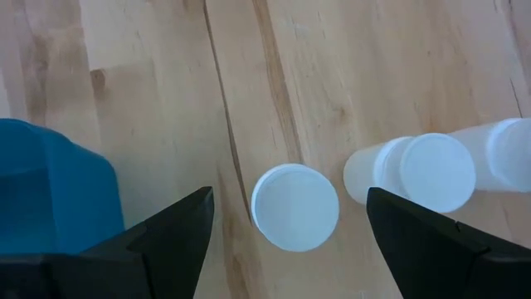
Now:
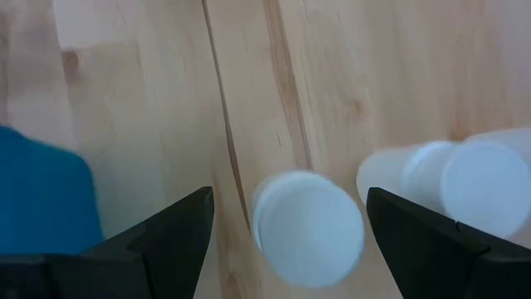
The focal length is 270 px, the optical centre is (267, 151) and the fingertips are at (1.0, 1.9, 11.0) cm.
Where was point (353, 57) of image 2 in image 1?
[337, 69]
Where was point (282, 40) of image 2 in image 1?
[275, 55]
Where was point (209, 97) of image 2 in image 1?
[214, 105]
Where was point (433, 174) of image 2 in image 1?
[395, 163]
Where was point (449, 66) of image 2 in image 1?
[421, 73]
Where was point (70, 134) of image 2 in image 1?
[99, 140]
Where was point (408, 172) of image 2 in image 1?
[378, 163]
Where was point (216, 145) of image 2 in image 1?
[219, 145]
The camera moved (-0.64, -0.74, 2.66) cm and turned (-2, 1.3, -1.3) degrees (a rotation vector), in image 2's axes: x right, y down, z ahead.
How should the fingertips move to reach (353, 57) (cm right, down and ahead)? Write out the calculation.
Match in image 1: (337, 69)
Lens distortion: small
With the camera's turn undone = (337, 69) rotated by (2, -1.3, 1.3) degrees = (333, 61)
Shift in x = 333 − 353 = -20 px
Pixels from centre = 333 − 267 = 66 px
Depth = (focal length × move right − pixels from centre × move ahead) ÷ shift = (270 × (-0.64) − 66 × 2.66) ÷ (-20) = (-172.8 − 175.56) ÷ (-20) = -348.36 ÷ (-20) = 17.4 cm
Right of the camera = (x − centre x) × depth ÷ focal length = (353 − 267) × 17.4 ÷ 270 = 5.5 cm
Down from the camera = (y − centre y) × depth ÷ focal length = (57 − 151) × 17.4 ÷ 270 = -6.1 cm
Offset = (right, down, depth) − fingertips = (5.5, -6.1, 17.4) − (1.0, 1.9, 11.0) = (4.5, -8.0, 6.4) cm
If I closed now, would that point be between the fingertips? no
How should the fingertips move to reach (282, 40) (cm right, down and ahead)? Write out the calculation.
Match in image 1: (275, 55)
Lens distortion: small
With the camera's turn undone = (275, 55) rotated by (2, -1.3, 1.3) degrees = (271, 44)
Shift in x = 271 − 282 = -11 px
Pixels from centre = 271 − 267 = 4 px
Depth = (focal length × move right − pixels from centre × move ahead) ÷ shift = (270 × (-0.64) − 4 × 2.66) ÷ (-11) = (-172.8 − 10.64) ÷ (-11) = -183.44 ÷ (-11) = 16.7 cm
Right of the camera = (x − centre x) × depth ÷ focal length = (282 − 267) × 16.7 ÷ 270 = 0.9 cm
Down from the camera = (y − centre y) × depth ÷ focal length = (40 − 151) × 16.7 ÷ 270 = -6.9 cm
Offset = (right, down, depth) − fingertips = (0.9, -6.9, 16.7) − (1.0, 1.9, 11.0) = (-0.1, -8.8, 5.7) cm
If I closed now, would that point be between the fingertips? no
